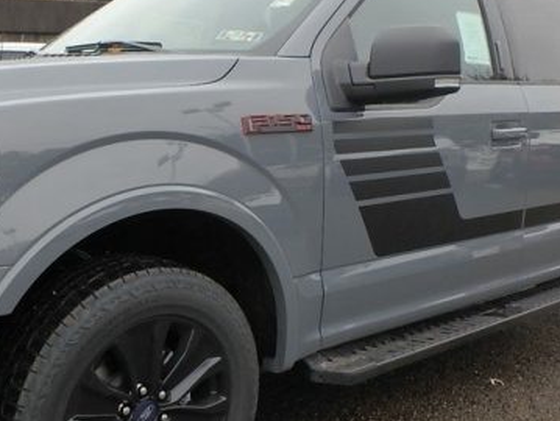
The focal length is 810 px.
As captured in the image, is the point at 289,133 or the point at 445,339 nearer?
the point at 289,133

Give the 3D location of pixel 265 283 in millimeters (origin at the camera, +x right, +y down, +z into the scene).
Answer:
(-49, 239, 2698)

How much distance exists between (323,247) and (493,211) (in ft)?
3.50

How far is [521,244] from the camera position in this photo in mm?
3726

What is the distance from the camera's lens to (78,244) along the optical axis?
7.34 feet

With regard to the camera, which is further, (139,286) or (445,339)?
(445,339)

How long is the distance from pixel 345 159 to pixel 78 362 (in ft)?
3.87

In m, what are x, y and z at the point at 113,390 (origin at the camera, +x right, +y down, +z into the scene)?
(-0.46, 0.50, 2.22)

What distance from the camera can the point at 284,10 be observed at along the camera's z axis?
9.77 feet

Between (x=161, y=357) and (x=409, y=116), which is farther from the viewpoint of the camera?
(x=409, y=116)

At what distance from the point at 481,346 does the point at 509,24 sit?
1.81m

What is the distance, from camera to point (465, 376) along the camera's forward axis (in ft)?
13.6

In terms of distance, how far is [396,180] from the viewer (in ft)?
9.84

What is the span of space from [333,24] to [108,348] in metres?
1.42

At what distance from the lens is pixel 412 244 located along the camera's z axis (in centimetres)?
311

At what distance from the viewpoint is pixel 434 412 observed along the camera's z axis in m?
3.65

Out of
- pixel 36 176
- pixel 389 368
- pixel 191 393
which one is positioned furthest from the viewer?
pixel 389 368

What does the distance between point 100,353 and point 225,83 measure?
3.03ft

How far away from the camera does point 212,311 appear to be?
239 centimetres

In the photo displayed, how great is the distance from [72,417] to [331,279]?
1030 mm

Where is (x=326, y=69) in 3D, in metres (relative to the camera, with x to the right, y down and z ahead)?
(0.16, -0.48, 2.79)

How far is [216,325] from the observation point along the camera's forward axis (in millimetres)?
2405

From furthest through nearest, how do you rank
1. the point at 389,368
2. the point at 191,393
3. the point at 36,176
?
the point at 389,368
the point at 191,393
the point at 36,176
